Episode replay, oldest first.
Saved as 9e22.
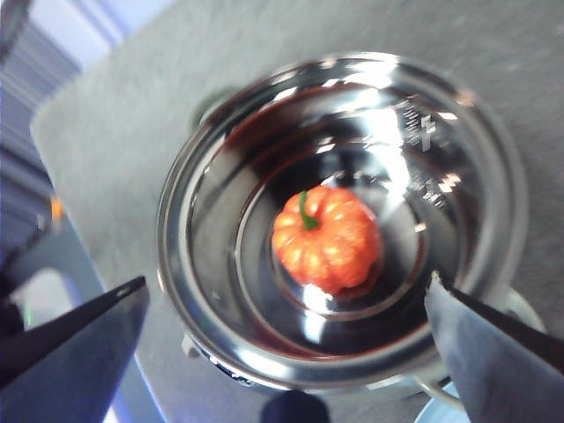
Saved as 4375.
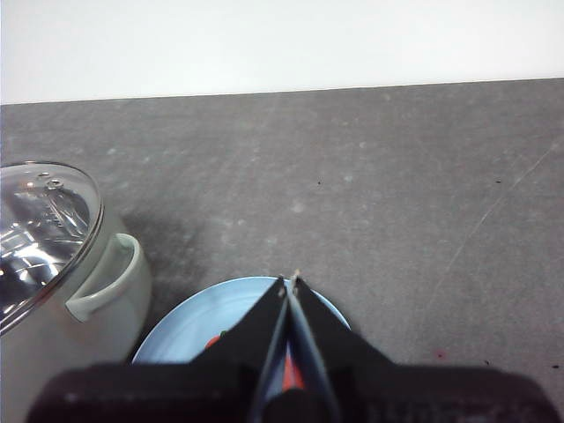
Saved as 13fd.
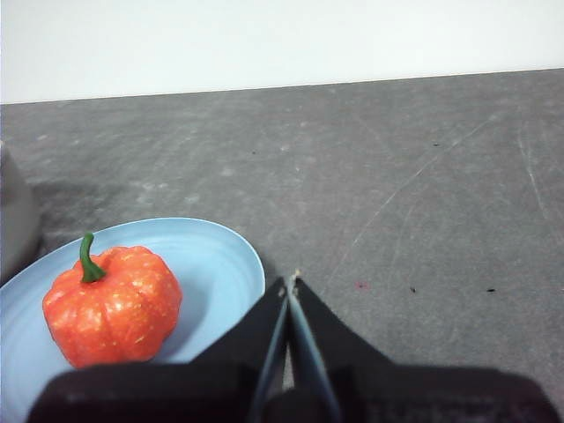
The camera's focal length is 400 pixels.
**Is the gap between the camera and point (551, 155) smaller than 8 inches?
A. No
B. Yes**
A

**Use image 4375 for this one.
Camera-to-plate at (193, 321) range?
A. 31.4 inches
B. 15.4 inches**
B

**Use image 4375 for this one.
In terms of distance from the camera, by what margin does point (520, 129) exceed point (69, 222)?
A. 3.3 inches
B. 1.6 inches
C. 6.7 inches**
C

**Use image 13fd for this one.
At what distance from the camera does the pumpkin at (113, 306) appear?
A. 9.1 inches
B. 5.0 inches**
A

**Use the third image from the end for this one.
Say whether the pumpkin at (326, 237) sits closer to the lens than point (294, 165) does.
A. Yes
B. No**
A

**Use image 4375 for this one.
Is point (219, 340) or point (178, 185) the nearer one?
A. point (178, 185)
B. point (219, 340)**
B

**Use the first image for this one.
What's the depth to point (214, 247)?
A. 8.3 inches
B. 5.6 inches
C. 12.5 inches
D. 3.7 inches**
C

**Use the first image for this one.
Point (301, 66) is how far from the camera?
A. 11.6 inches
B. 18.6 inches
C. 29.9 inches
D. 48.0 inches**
A

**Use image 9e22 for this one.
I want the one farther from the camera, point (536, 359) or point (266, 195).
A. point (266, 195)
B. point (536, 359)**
A

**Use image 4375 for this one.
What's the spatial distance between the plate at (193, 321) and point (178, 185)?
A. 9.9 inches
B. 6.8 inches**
A

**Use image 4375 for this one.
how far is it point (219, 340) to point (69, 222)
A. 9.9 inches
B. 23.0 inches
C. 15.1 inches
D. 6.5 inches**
C

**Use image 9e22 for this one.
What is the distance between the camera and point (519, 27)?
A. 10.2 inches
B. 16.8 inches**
B

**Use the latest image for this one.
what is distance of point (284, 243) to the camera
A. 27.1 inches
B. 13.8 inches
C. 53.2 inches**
B

